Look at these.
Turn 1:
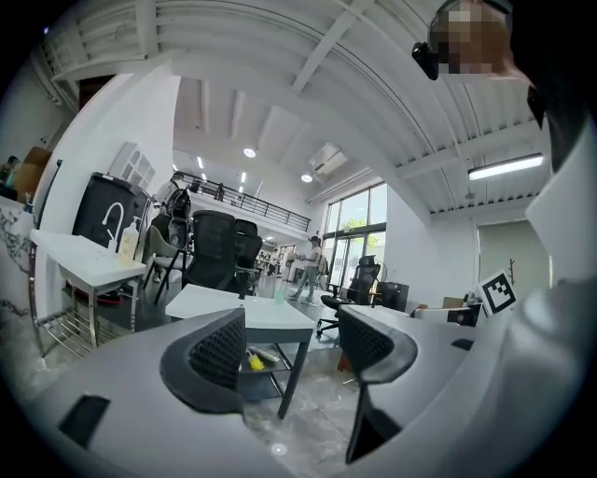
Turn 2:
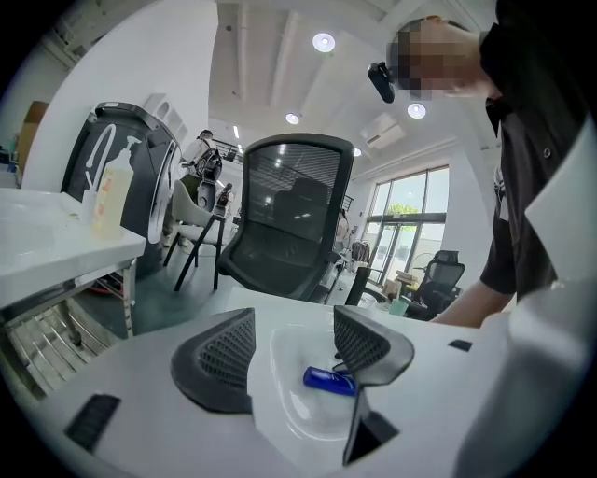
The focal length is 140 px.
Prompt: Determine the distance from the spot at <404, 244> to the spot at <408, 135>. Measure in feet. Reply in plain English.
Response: Best guess: 11.7 ft.

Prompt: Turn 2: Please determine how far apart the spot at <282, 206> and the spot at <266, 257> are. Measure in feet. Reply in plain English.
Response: 0.7 ft

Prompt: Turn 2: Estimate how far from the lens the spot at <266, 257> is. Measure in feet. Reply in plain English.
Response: Close to 1.8 ft.

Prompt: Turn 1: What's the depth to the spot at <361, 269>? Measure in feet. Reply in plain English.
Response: Its depth is about 6.4 ft.

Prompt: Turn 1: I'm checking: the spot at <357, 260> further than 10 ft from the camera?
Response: Yep.

